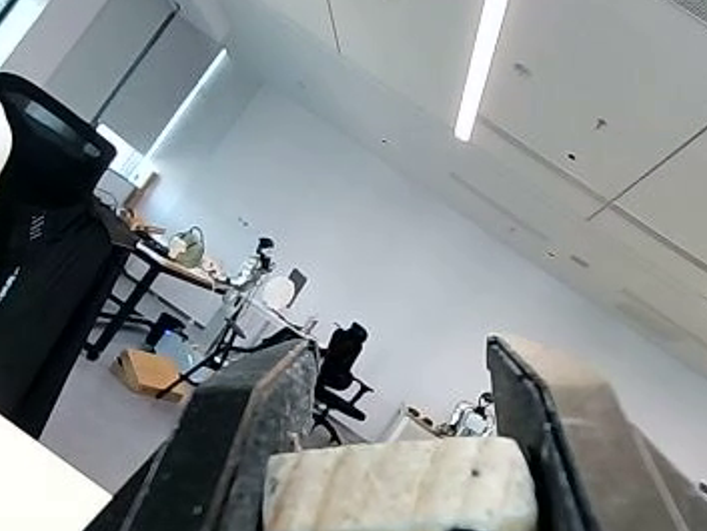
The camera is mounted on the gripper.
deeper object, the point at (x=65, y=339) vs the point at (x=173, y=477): point at (x=65, y=339)
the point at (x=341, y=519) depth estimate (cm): 6.3
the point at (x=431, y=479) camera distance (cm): 6.6
